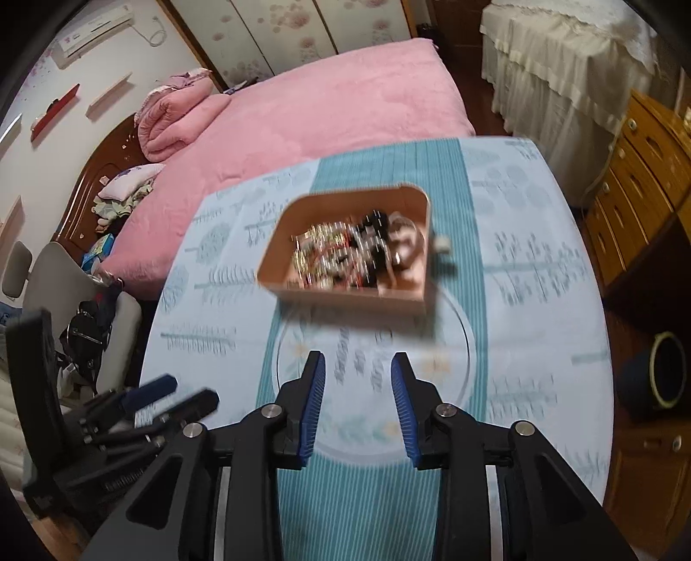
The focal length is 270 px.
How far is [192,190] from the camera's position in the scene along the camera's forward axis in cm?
83.3

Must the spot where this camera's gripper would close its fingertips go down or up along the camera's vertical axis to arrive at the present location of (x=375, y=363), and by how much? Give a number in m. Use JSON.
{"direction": "down", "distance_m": 0.026}

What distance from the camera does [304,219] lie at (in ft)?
1.081

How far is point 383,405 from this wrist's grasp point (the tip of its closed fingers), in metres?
0.117

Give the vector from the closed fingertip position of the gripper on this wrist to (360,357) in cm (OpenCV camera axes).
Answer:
(0.2, 2.2, 12.3)

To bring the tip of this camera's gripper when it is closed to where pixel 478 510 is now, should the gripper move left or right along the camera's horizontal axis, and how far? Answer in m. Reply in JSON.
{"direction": "right", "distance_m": 0.027}

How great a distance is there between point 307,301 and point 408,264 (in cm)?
11.4

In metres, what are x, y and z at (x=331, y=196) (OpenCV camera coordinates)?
(-0.031, -0.120, 0.301)

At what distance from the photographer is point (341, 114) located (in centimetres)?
72.3

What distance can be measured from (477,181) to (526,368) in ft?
0.786

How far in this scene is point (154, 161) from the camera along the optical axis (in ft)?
4.188

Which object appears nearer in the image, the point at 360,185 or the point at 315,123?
the point at 360,185

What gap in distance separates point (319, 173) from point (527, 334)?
0.373 metres

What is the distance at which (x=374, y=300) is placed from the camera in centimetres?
23.4

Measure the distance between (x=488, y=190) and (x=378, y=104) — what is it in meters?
0.634

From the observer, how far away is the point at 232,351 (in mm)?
300

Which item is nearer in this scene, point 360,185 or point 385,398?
point 385,398

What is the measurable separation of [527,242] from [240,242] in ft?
1.301

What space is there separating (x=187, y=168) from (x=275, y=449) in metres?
1.407

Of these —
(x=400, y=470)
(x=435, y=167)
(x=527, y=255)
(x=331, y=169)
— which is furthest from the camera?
(x=331, y=169)

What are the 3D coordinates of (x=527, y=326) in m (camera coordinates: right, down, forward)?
(0.161, 0.028, 0.214)

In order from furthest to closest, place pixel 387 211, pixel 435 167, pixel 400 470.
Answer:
pixel 435 167 > pixel 387 211 > pixel 400 470

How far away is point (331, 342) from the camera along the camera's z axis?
267 mm

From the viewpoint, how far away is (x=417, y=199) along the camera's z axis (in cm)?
26.6

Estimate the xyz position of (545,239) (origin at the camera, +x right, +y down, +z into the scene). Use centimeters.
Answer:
(21.3, -6.5, 24.1)

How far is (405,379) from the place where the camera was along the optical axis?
101mm
